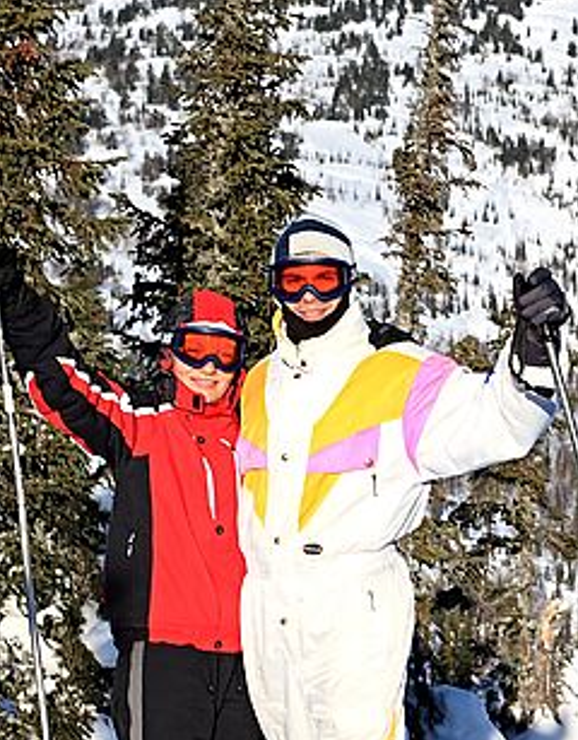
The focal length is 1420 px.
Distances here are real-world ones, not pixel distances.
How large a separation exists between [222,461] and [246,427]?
188 mm

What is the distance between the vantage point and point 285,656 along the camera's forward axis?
464 cm

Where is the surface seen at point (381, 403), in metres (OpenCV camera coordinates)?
(0.30, 0.11, 4.54)

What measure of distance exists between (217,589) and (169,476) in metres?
0.42

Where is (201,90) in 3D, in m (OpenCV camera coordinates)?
(-1.05, -3.34, 17.33)

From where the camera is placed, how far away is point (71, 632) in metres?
16.8

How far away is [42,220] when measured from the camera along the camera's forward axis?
16.0 m

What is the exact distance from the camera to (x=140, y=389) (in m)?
5.20

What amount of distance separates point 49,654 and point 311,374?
1281 cm

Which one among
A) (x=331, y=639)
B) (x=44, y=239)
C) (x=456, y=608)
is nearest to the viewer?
(x=331, y=639)

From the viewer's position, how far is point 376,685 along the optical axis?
460 cm

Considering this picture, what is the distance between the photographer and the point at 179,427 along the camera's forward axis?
496 cm

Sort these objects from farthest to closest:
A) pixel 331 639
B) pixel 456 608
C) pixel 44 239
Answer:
pixel 456 608 > pixel 44 239 > pixel 331 639

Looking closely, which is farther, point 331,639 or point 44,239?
point 44,239

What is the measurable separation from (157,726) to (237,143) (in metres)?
13.0

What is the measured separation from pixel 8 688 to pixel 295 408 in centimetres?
1298

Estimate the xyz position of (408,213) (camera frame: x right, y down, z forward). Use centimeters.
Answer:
(178, -233, 2125)

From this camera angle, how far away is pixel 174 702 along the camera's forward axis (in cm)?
473

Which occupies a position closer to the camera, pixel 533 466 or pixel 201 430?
pixel 201 430

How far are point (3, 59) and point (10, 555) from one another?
558 cm

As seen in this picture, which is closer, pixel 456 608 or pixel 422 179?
pixel 422 179

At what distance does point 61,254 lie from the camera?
16.3m

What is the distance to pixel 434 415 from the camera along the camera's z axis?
14.4 feet
